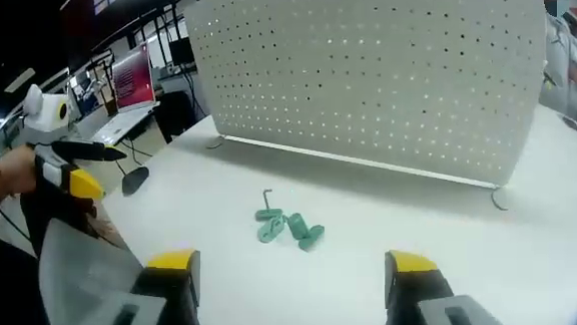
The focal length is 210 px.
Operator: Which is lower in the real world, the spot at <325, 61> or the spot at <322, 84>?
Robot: The spot at <322, 84>.
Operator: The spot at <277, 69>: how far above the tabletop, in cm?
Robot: 18.5 cm.
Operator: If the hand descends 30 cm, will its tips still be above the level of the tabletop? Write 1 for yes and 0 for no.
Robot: 0.
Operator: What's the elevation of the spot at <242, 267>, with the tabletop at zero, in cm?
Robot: 0.0 cm.
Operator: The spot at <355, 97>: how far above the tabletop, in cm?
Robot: 13.8 cm.
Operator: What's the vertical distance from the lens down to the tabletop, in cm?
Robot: 26.6 cm.
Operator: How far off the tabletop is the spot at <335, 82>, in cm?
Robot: 16.2 cm.
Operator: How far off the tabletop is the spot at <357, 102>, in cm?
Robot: 12.9 cm.
